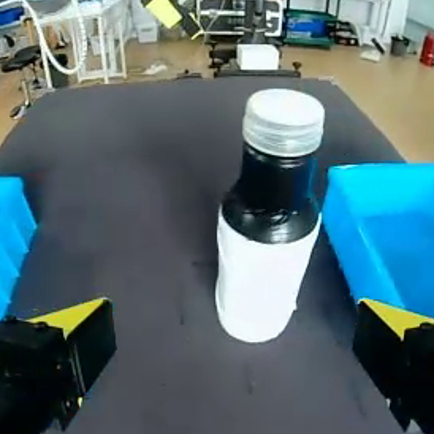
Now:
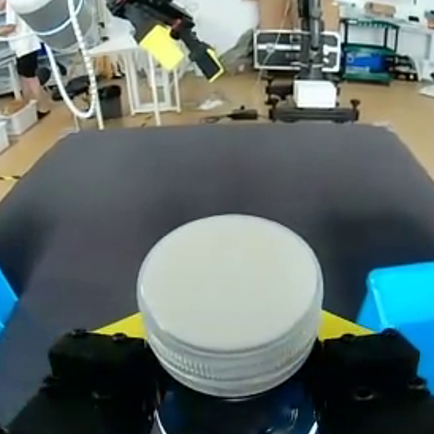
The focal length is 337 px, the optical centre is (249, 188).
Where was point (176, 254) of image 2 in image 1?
[261, 99]
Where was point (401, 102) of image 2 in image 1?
[342, 65]
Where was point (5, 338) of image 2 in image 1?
[31, 260]
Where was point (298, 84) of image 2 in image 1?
[241, 48]
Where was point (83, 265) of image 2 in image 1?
[90, 194]
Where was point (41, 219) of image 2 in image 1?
[40, 162]
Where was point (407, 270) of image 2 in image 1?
[358, 169]
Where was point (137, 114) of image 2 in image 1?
[84, 81]
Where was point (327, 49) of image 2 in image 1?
[269, 15]
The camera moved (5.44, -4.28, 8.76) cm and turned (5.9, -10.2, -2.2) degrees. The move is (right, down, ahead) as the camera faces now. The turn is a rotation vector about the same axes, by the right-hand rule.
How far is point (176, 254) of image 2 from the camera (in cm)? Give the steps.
Match in image 1: (261, 99)
Lens distortion: small
With the camera's turn undone = (261, 99) rotated by (-5.9, 10.2, 2.2) degrees = (324, 135)
Parallax in x = 324 − 176 = 148 px
Pixels from centre = 324 − 249 = 75 px
Depth = (focal length × move right − pixels from centre × move ahead) / parallax = (337 × 5.44 − 75 × 8.76) / 148 = (1833.28 − 657) / 148 = 1176.28 / 148 = 7.9 cm
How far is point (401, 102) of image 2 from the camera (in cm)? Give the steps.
Match in image 1: (342, 65)
Lens distortion: too large to triangulate
Depth ≈ 310.9 cm
